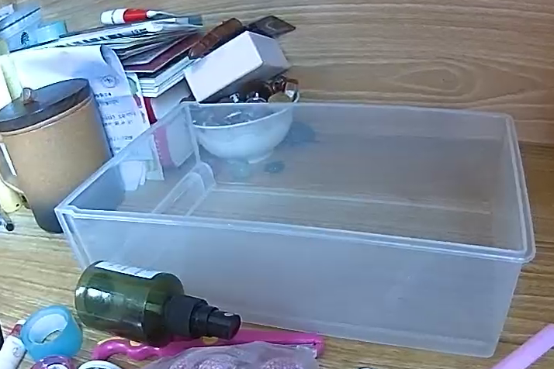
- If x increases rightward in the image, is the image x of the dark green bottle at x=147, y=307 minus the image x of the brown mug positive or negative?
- Positive.
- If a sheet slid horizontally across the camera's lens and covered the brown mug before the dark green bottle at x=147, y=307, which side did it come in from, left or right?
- Left.
